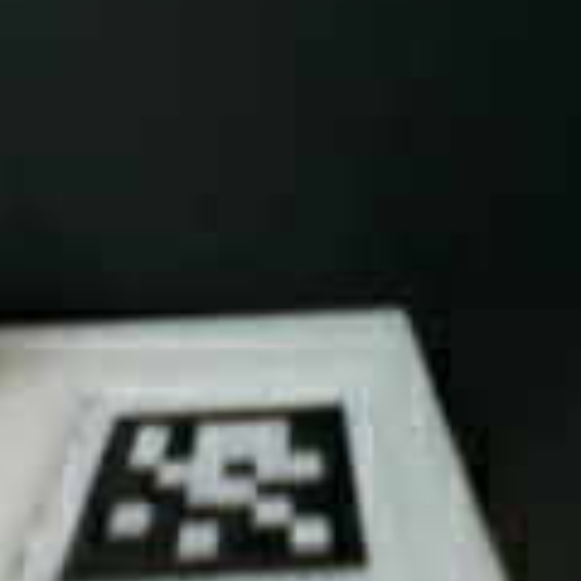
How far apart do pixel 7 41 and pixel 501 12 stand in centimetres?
5.3

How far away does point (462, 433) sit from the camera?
9.1cm

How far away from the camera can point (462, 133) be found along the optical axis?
0.284ft

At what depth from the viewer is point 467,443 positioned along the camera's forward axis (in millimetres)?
91

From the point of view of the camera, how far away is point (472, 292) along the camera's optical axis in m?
0.089

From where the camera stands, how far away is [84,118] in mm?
85

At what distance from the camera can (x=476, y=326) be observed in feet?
0.293

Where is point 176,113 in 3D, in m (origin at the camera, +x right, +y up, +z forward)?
(-0.012, 0.011, 0.085)

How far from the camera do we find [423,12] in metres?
0.084

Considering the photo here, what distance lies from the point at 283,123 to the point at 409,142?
0.56 inches

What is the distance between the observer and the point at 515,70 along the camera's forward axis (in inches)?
3.37

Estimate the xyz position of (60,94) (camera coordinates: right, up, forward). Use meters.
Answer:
(-0.025, 0.012, 0.084)

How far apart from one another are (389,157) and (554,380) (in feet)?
0.083

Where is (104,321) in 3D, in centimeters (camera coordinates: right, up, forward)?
(-2.1, -0.2, 8.8)

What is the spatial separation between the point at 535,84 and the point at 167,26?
0.133 feet

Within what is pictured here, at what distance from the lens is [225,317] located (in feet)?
0.289

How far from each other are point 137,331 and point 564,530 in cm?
5.4
